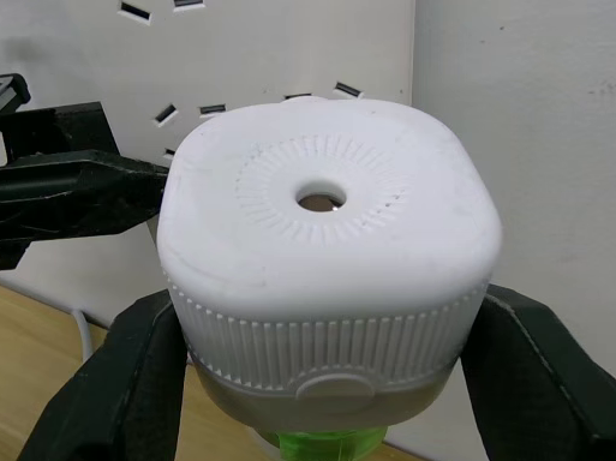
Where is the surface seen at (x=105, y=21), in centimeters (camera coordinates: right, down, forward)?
(-5.6, -5.8, 12.6)

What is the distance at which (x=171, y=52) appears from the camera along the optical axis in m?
0.132

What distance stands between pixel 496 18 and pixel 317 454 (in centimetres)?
13.5

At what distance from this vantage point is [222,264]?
0.224ft

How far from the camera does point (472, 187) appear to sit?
82 millimetres

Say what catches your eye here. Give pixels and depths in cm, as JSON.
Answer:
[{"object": "heater", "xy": [321, 249], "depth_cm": 7.0}]

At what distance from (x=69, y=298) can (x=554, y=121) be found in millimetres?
385

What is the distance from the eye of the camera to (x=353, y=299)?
0.221ft

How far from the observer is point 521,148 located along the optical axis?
0.168 metres

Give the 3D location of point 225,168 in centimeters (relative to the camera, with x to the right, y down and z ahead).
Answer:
(-1.5, -1.1, 8.6)

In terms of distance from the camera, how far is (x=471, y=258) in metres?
0.071

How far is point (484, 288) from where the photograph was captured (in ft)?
0.247

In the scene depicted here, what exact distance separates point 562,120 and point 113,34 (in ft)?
0.464

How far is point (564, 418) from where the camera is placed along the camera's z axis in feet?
0.209

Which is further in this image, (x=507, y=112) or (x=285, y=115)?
(x=507, y=112)

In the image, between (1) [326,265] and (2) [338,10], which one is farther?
(2) [338,10]

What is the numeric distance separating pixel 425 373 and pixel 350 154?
0.138 feet

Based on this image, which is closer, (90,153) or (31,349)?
(90,153)
